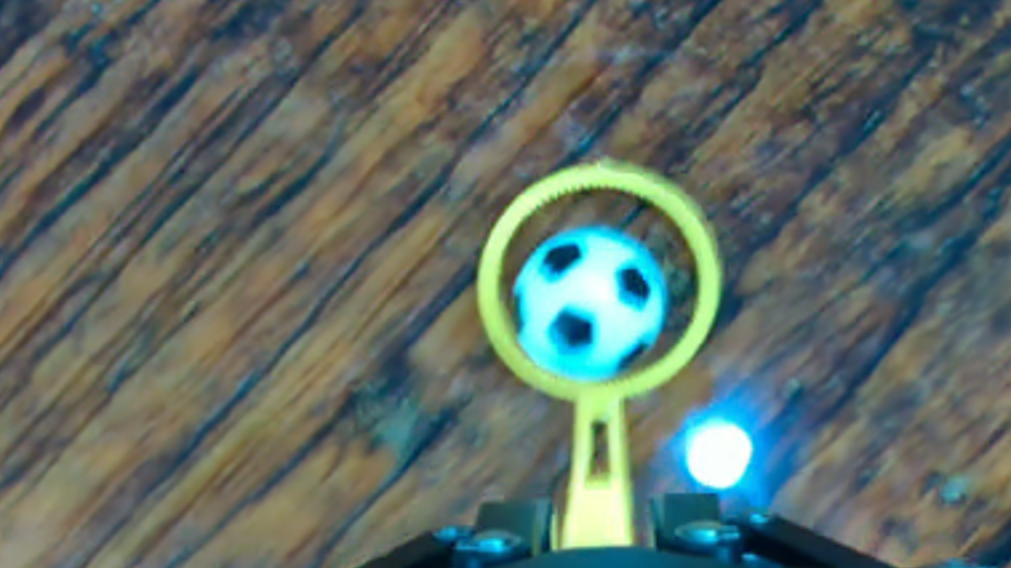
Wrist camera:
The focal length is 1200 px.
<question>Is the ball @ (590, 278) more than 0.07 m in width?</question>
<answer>No.</answer>
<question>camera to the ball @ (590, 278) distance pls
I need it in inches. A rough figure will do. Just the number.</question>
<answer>10</answer>
